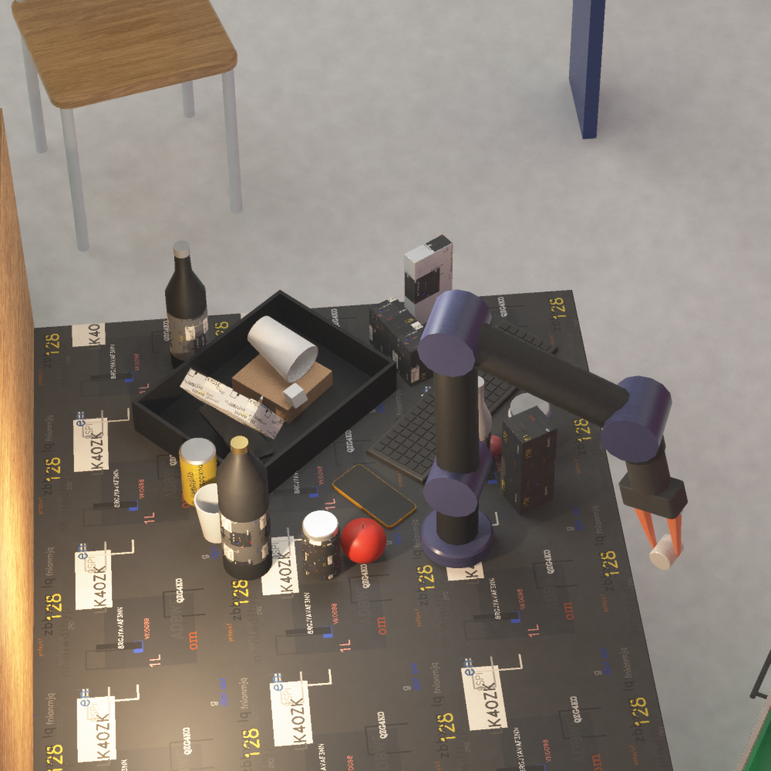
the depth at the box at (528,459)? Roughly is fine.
Somewhere near 15 feet.
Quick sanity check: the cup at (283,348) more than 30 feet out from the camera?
No
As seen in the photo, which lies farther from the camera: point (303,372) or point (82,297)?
Farther: point (82,297)
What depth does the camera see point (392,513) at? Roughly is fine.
It's 15 feet away.
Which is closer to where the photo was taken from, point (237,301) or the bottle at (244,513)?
I'd say the bottle at (244,513).
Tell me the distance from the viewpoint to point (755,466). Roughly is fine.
Maybe 18 feet.
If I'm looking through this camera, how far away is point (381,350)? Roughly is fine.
I'd estimate 16 feet.
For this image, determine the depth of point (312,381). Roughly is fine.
Its depth is about 16 feet.
